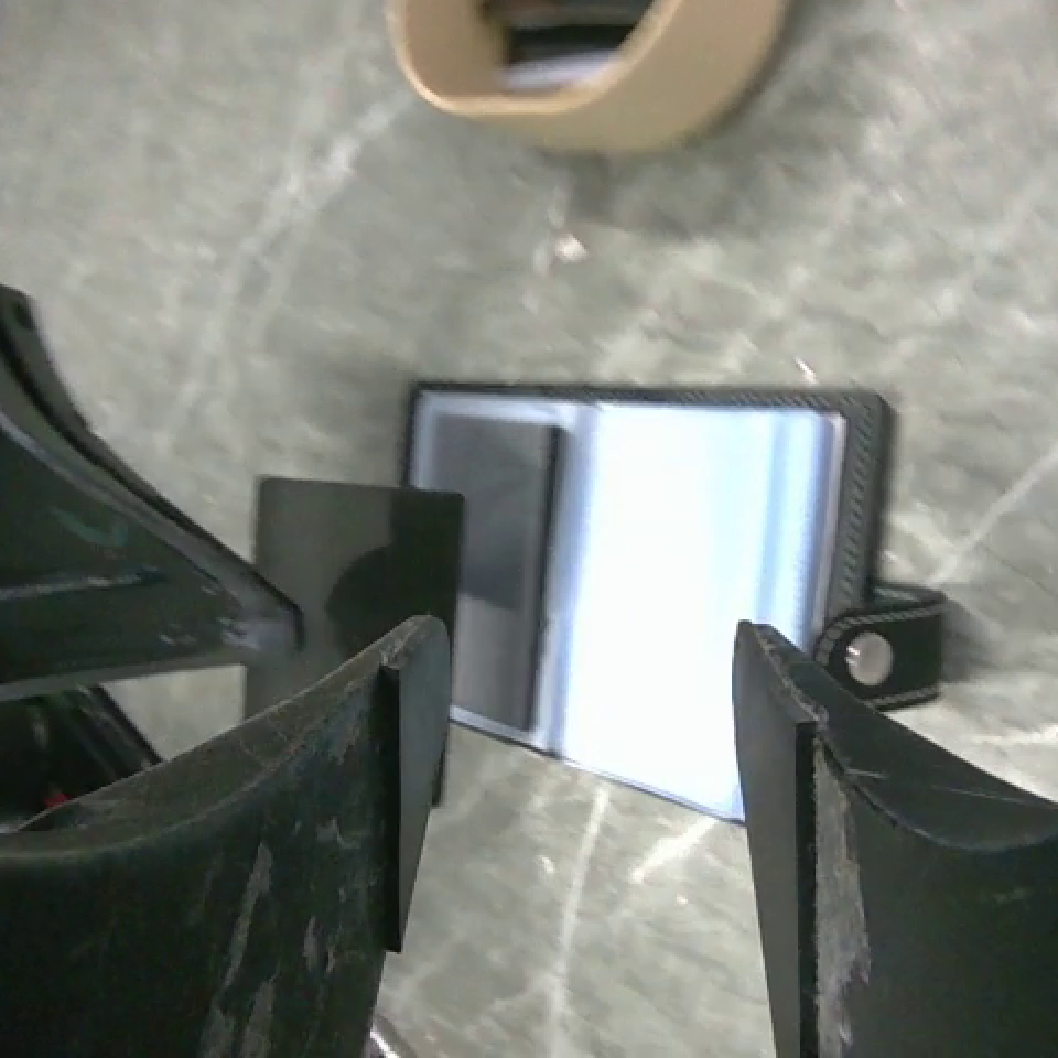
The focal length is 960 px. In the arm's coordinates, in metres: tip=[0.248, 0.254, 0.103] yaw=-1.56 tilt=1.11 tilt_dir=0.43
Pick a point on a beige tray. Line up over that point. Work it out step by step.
Beige tray: at (702, 42)
Spot straight below the gripper: (846, 633)
Gap right in the picture ≈ -0.016 m
Gap up in the picture ≈ 0.130 m
Picture right, in the arm's axes = (cos(yaw), sin(yaw)) = (cos(-1.56), sin(-1.56)) = (0.011, -1.000)
Picture up, in the arm's axes = (-sin(yaw), cos(yaw)) = (1.000, 0.011)
Move = gap right × picture right + gap up × picture up = -0.016 × (0.011, -1.000) + 0.130 × (1.000, 0.011) = (0.130, 0.017) m
New position = tip + move = (0.248, 0.254) + (0.130, 0.017) = (0.378, 0.271) m
Length of the move = √(0.130² + 0.017²) = 0.131 m
Lined up already (within 0.02 m)? 0.131 ≥ 0.02, so no
